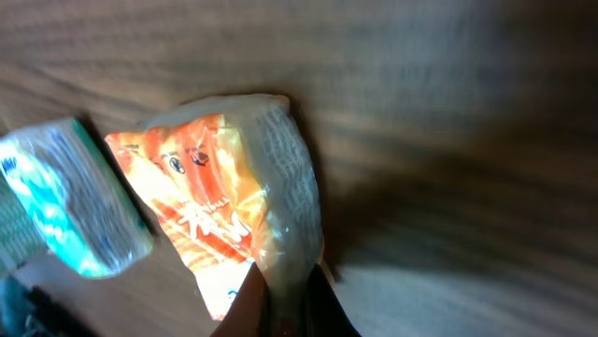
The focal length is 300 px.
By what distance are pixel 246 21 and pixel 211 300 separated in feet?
0.290

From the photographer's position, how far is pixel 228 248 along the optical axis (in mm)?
87

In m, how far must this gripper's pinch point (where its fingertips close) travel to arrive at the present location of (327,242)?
0.015

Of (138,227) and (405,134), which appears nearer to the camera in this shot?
(405,134)

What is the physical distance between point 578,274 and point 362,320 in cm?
6.4

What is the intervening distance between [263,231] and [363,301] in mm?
53

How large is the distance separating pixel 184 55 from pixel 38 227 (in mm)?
119

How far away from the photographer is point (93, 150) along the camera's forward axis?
137 millimetres

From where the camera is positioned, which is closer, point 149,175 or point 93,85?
point 149,175

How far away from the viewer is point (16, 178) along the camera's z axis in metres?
0.132

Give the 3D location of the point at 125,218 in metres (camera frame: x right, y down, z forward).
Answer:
(-0.083, 0.025, 0.146)

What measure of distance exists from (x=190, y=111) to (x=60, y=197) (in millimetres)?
89

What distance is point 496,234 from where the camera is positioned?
0.221ft

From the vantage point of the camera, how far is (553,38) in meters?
0.048

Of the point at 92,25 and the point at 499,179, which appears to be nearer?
the point at 499,179

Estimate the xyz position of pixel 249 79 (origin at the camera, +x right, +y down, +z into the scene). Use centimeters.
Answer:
(-1.2, -2.4, 8.1)

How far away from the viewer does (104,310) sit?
30.3 cm

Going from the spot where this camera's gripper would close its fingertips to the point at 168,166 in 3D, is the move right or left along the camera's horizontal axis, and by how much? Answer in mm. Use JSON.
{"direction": "left", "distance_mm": 33}

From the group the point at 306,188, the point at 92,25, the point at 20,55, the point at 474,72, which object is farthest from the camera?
the point at 20,55

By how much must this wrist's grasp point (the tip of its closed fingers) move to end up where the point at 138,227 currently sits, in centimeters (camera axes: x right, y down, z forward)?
(-7.9, -0.5, 5.7)

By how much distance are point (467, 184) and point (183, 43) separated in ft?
0.273

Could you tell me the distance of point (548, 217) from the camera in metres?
0.060

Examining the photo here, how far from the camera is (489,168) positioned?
6.2 centimetres

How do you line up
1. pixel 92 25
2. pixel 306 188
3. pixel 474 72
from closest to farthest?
pixel 474 72, pixel 306 188, pixel 92 25

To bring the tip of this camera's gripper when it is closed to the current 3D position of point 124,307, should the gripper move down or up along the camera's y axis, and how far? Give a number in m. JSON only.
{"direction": "down", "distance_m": 0.086}

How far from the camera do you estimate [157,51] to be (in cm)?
9.4

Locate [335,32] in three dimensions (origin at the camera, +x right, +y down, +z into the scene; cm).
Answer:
(0.8, -2.9, 6.4)
